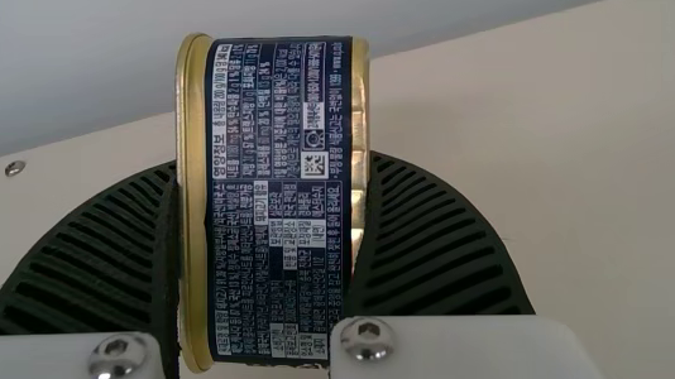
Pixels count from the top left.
the can at column 272, row 139 max extent (centimeters):
8
estimated width of the can at column 272, row 139 (centimeters):
4
the can at column 272, row 139 depth (centimeters):
11
